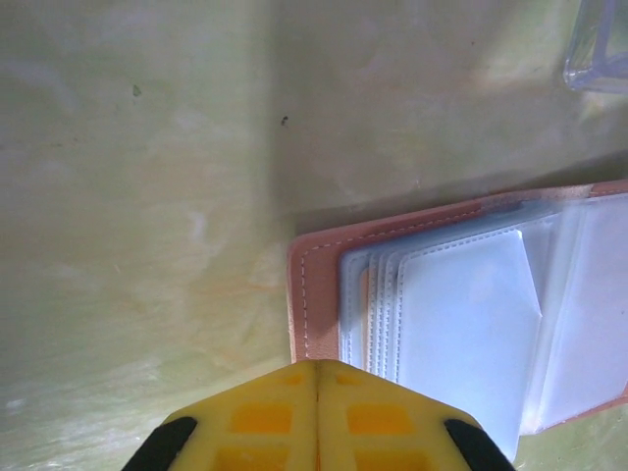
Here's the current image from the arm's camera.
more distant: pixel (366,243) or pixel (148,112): Pixel (366,243)
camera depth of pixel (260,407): 3 inches
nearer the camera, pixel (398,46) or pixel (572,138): Pixel (398,46)
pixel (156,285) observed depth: 3 inches
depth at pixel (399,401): 3 inches
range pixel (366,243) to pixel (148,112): 2 inches
